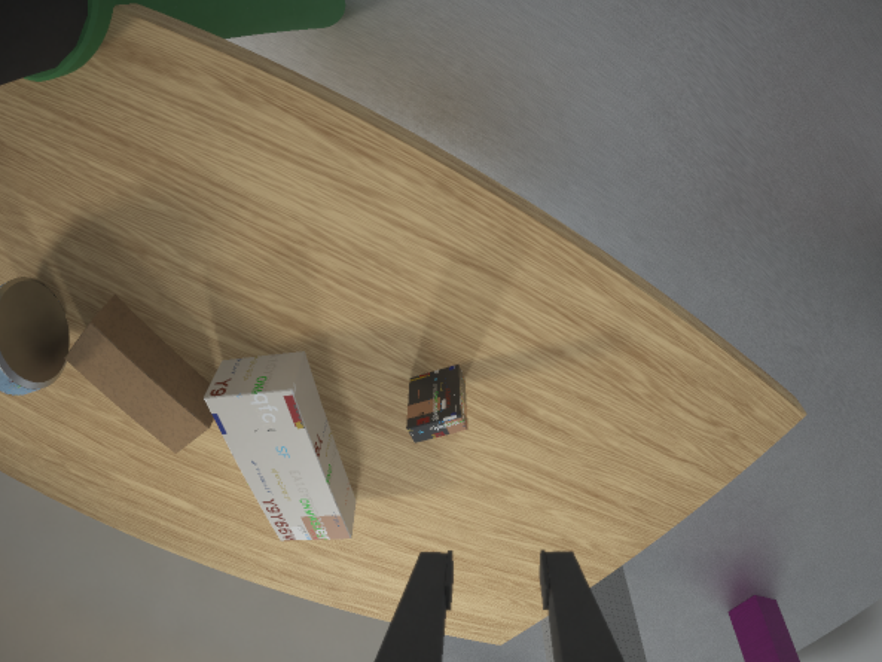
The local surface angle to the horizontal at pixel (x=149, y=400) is 0°.
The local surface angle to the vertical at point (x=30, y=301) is 0°.
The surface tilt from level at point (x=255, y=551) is 0°.
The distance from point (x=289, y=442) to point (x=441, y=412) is 116 mm.
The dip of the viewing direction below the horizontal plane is 57°.
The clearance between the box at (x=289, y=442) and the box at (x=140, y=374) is 12 mm.
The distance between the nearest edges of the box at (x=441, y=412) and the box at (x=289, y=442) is 73 mm.
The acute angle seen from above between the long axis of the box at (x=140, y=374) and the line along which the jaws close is 58°.
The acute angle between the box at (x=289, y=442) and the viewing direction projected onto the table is 6°.
